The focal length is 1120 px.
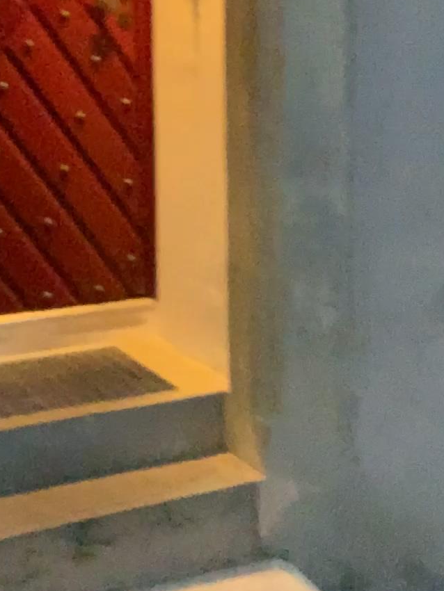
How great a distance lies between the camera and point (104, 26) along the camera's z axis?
11.5ft

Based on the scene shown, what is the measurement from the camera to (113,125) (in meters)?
3.59

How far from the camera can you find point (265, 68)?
285cm

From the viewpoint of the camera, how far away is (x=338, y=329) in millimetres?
3092

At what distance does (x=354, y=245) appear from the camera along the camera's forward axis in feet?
10.1

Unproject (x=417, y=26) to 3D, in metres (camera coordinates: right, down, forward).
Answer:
(0.53, -0.73, 3.03)

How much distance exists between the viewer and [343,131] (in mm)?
2985

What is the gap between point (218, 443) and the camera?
3.11 m

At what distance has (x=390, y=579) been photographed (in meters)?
3.31

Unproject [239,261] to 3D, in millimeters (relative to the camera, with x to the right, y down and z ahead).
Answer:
(45, -91, 2963)

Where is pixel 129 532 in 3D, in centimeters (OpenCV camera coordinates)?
(-23, 60, 286)

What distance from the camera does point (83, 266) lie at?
143 inches
